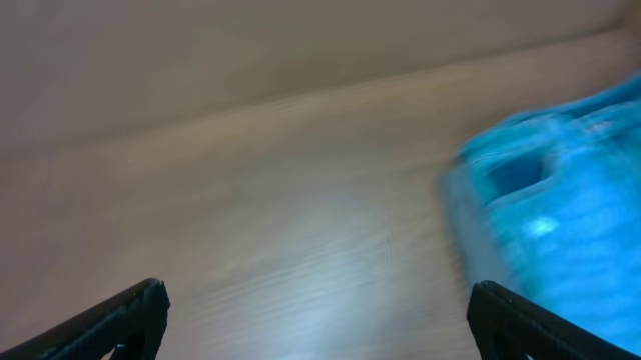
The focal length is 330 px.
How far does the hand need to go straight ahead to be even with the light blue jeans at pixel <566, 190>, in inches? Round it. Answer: Around 10 inches.
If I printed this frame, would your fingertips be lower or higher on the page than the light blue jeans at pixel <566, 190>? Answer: Lower.
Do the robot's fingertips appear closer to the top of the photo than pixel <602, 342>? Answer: Yes.
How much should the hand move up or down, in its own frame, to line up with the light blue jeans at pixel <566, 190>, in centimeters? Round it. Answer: 10 centimeters down.
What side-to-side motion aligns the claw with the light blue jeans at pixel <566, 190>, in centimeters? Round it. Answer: 29 centimeters to the right.
